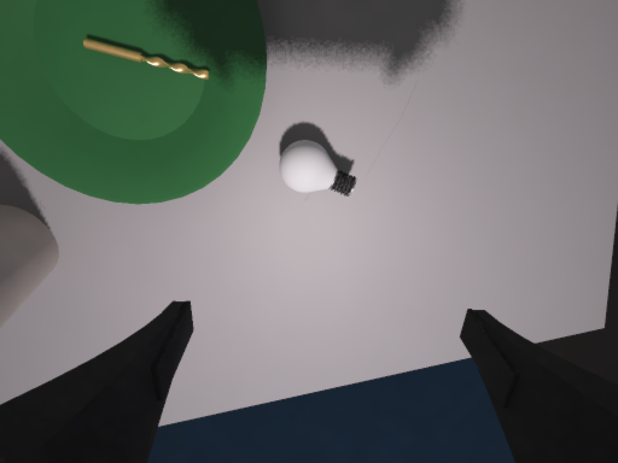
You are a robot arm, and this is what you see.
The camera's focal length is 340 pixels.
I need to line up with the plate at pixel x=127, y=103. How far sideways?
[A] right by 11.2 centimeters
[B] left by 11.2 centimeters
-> [B]
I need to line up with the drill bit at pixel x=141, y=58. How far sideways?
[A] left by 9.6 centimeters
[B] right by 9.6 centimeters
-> [A]
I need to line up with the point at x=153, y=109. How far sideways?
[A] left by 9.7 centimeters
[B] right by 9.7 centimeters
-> [A]
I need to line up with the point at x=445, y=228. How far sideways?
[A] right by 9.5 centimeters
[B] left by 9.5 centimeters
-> [A]
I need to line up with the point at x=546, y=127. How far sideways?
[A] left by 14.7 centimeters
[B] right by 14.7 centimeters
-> [B]
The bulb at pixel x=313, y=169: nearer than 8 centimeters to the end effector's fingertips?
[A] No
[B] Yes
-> [A]
